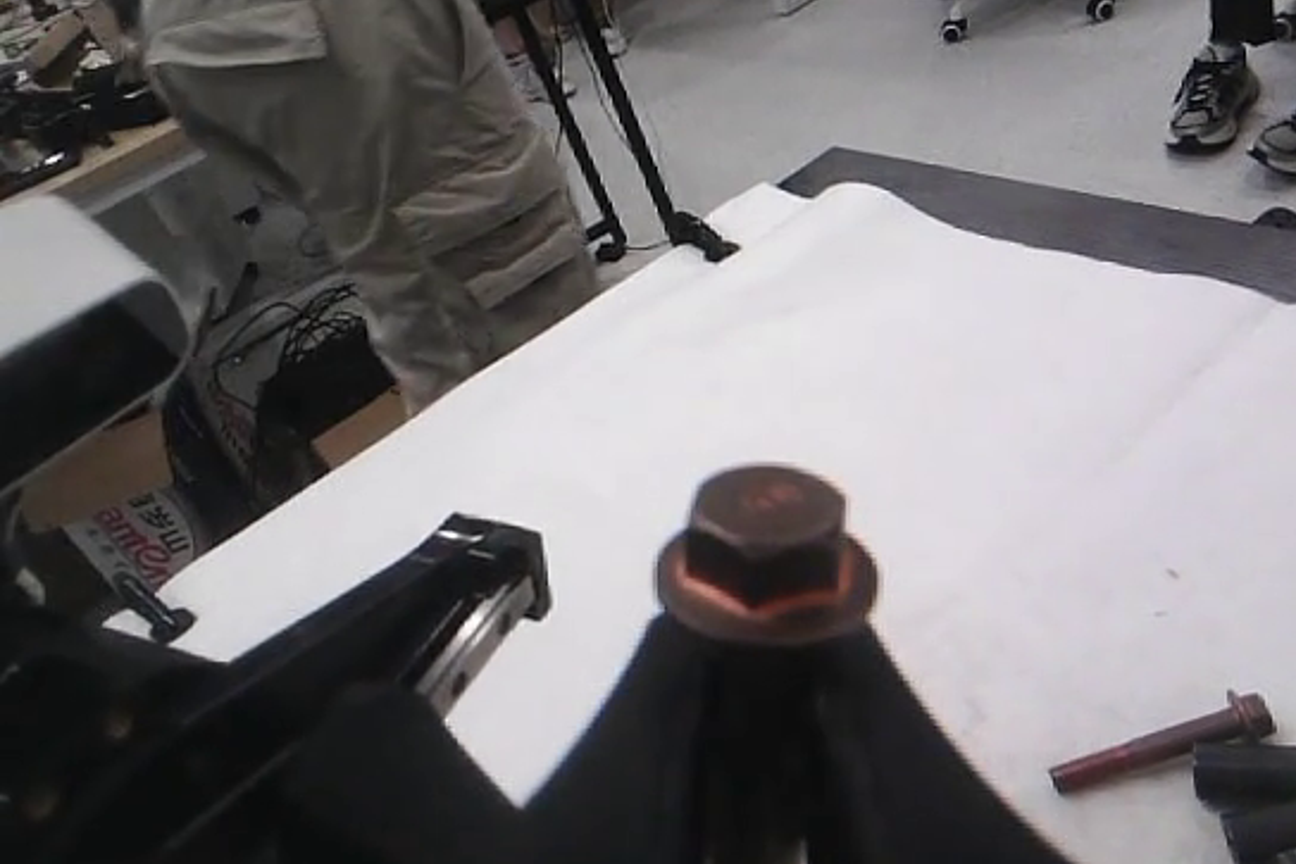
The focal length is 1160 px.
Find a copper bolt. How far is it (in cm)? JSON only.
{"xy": [1247, 717], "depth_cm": 38.5}
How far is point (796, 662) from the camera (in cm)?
10.0
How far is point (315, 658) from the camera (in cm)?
18.4
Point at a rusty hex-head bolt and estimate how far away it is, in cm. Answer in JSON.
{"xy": [765, 565], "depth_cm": 9.9}
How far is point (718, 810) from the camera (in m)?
0.11
